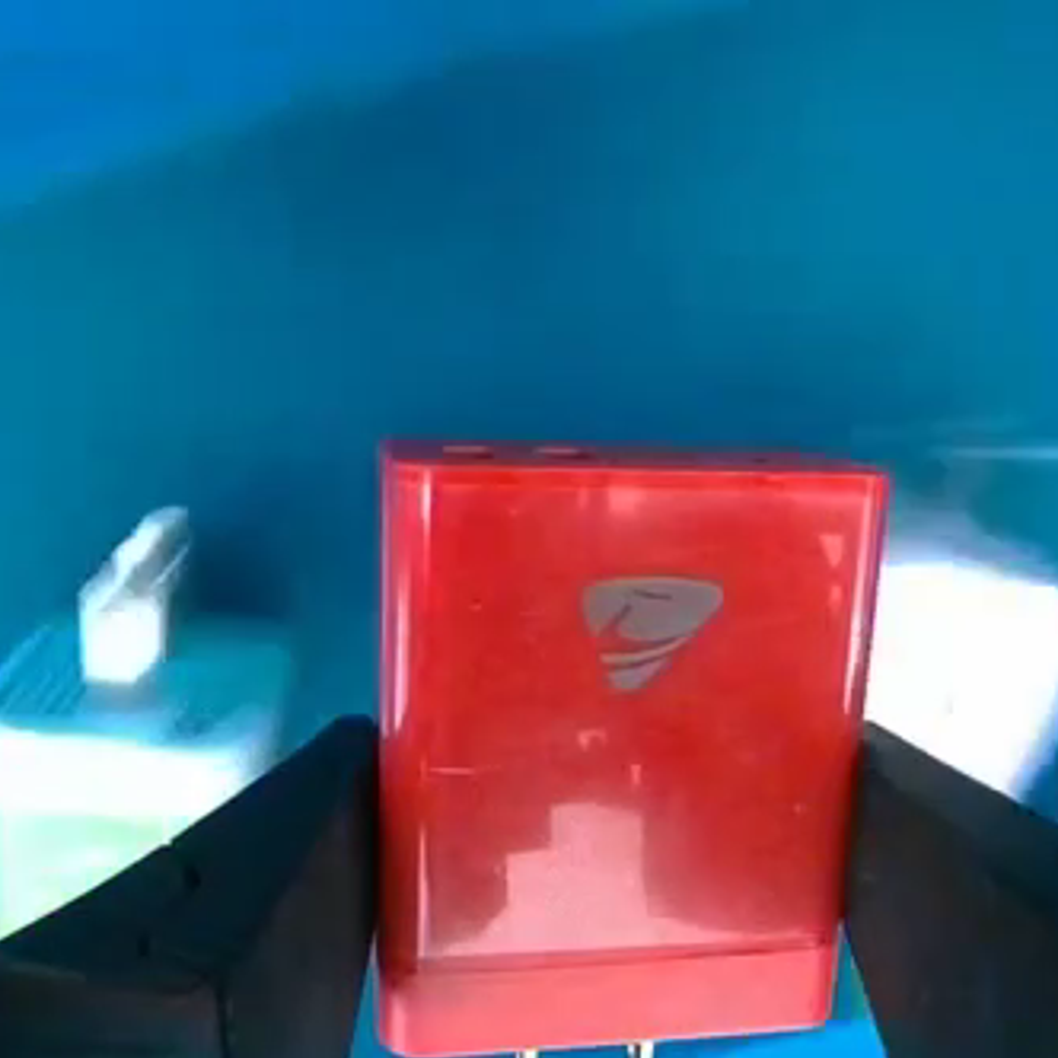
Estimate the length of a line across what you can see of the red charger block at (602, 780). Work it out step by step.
Actual size ≈ 4.3 cm
Endpoints: (382, 774), (853, 787)
Apparent size = √((853 - 382)² + (787 - 774)²) = 471 px
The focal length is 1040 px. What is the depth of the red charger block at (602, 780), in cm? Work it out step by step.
Depth = focal length × actual size / apparent size = 1040 × 4.3 / 471 = 9.5 cm
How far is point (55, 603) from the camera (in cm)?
14.1
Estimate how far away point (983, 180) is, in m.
0.130
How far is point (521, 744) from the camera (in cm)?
8.8
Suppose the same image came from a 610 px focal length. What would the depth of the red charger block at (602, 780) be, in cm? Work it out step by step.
Depth = focal length × actual size / apparent size = 610 × 4.3 / 471 = 5.6 cm
